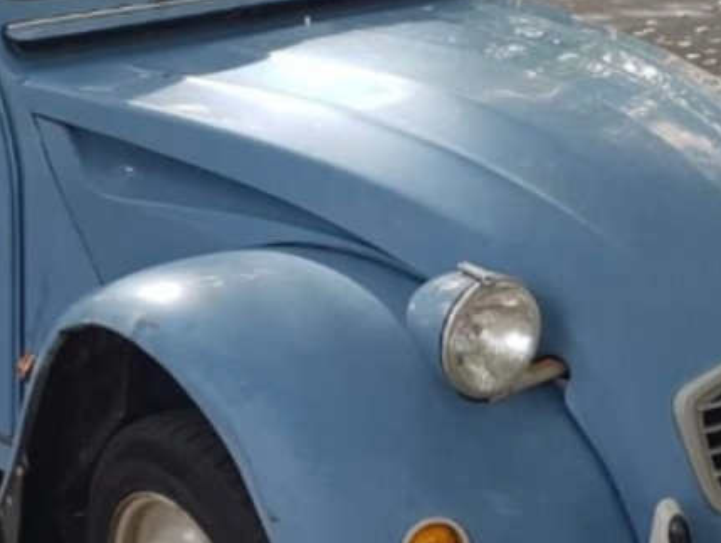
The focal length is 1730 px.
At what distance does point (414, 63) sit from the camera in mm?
3588

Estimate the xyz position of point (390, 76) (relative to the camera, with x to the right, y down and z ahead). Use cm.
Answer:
(6, -39, 350)

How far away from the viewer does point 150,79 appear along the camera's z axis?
11.7 ft

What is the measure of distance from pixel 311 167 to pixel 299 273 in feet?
0.77

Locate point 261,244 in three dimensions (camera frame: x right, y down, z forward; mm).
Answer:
(-183, -50, 3190)

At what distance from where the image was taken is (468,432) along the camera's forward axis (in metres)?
2.83

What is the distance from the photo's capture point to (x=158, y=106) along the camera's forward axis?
337 centimetres

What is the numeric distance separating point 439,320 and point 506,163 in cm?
44

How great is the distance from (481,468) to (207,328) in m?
0.51

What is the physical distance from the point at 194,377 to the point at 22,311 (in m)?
0.86

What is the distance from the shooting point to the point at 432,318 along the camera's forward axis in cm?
280

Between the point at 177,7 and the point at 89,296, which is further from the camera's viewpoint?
the point at 177,7

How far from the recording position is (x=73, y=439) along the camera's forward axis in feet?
11.2

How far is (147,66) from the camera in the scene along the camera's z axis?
365 cm

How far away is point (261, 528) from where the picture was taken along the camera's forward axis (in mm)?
2871

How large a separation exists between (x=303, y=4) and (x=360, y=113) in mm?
777

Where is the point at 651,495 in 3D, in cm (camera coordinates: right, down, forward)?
(48, 37, 289)

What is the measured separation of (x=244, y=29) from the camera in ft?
12.7

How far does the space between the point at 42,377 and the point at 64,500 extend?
334mm
